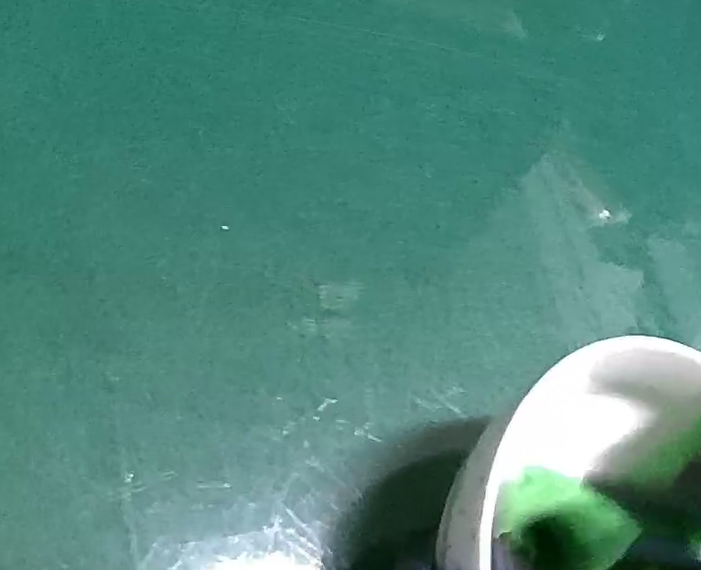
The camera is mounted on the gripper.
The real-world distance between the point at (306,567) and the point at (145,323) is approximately 3 inches.
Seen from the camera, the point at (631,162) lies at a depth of 11 inches.
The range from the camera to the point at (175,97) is 8 inches.
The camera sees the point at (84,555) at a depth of 5 inches.
